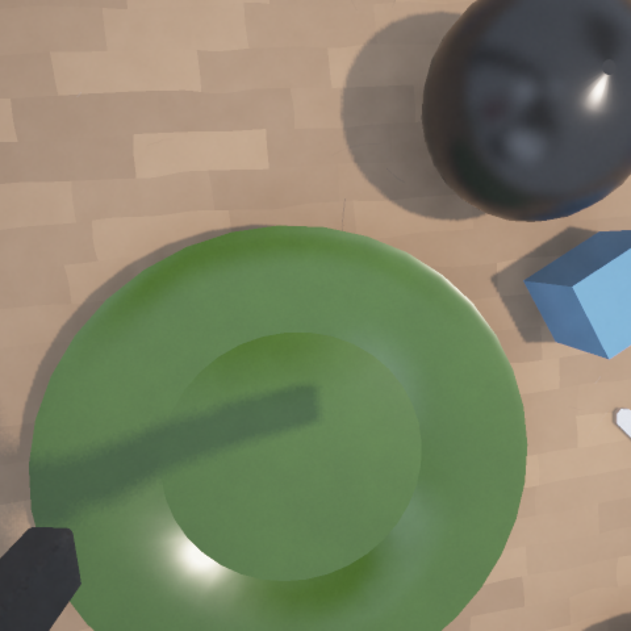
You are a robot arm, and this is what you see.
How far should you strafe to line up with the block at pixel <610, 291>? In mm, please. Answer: 78 millimeters to the right.
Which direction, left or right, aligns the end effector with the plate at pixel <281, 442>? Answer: Left.
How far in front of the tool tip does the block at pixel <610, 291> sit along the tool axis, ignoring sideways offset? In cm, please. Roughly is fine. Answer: 9 centimeters.
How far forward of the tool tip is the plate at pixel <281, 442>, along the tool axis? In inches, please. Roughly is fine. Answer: 4 inches.
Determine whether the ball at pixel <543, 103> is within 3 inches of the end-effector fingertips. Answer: Nope.
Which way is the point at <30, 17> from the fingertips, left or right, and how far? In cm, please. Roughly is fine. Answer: 10 centimeters to the left.
